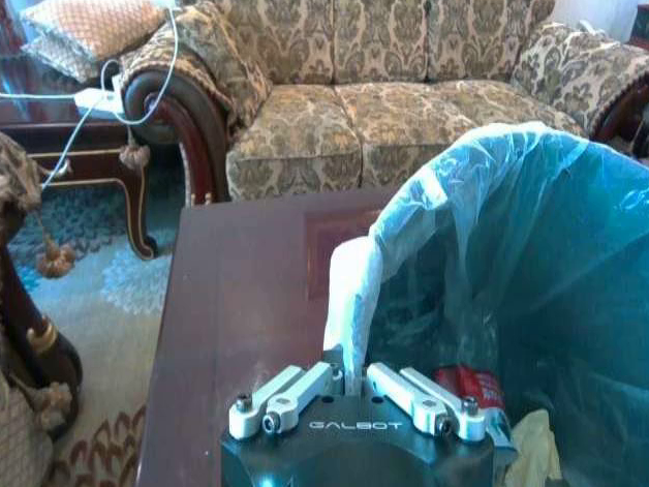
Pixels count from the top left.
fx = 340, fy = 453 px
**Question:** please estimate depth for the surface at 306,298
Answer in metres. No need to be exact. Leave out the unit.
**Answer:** 0.68

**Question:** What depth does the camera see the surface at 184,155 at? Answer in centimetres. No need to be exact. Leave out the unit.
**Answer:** 122

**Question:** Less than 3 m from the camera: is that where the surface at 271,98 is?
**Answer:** yes

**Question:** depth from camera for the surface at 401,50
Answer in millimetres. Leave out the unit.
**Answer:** 1731

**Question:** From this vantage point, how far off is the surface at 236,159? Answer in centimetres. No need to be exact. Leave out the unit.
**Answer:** 123

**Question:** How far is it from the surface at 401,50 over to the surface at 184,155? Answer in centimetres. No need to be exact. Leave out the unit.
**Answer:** 116

